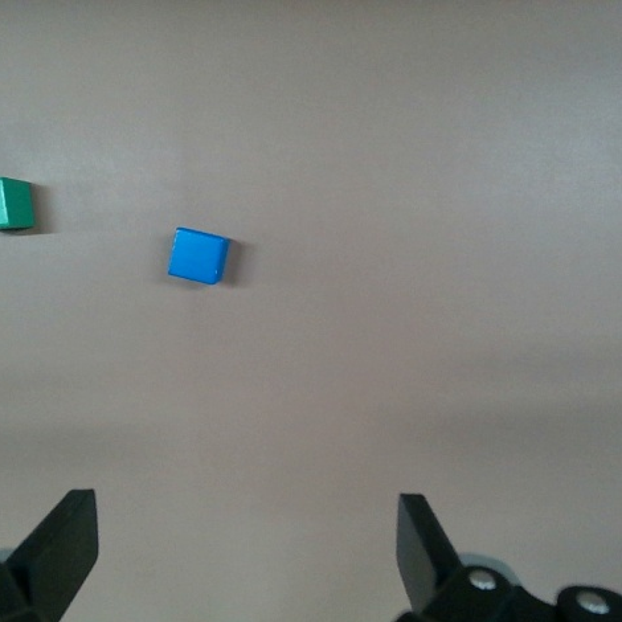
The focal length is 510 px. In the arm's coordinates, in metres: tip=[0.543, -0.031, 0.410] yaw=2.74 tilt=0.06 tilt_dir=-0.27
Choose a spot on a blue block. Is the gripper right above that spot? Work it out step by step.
Blue block: at (199, 252)
Where the gripper would land: (296, 327)
Gap right in the image ≈ -0.096 m
Gap up in the image ≈ 0.084 m
Image right, in the arm's axes = (cos(yaw), sin(yaw)) = (cos(2.74), sin(2.74)) = (-0.920, 0.391)
Image up, in the arm's axes = (-sin(yaw), cos(yaw)) = (-0.391, -0.920)
Move = gap right × image right + gap up × image up = -0.096 × (-0.920, 0.391) + 0.084 × (-0.391, -0.920) = (0.055, -0.115) m
New position = tip + move = (0.543, -0.031) + (0.055, -0.115) = (0.598, -0.146) m
Distance to move = √(0.055² + (-0.115)²) = 0.127 m
Lined up (within 0.02 m)? 0.127 ≥ 0.02, so no
